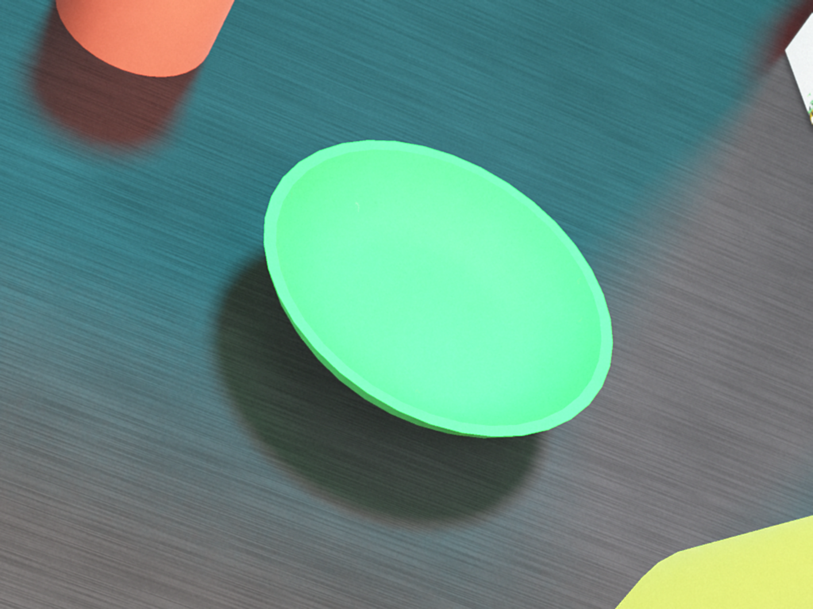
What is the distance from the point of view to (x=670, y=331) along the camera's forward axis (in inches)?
24.12

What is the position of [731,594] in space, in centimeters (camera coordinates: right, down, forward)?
(4.9, 4.4, 34.4)

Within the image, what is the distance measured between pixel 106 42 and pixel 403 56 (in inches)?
3.72

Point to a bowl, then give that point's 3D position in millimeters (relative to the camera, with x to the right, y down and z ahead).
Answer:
[437, 290], at (8, -4, 579)

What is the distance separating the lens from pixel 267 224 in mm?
547

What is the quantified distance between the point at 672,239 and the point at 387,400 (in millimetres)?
142

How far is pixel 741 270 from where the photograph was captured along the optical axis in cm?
64.2

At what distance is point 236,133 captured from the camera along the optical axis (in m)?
0.592

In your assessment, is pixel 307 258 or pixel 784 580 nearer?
pixel 784 580

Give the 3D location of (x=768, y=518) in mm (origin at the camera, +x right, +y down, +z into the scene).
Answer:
(92, 55, 581)

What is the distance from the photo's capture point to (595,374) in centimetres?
56.1

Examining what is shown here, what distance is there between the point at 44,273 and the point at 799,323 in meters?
0.220

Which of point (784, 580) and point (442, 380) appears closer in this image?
point (784, 580)

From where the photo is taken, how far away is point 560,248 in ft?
1.929

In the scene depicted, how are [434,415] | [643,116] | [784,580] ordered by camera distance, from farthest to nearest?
[643,116] → [434,415] → [784,580]

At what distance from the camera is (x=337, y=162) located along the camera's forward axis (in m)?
0.575

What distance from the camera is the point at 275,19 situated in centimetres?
62.9
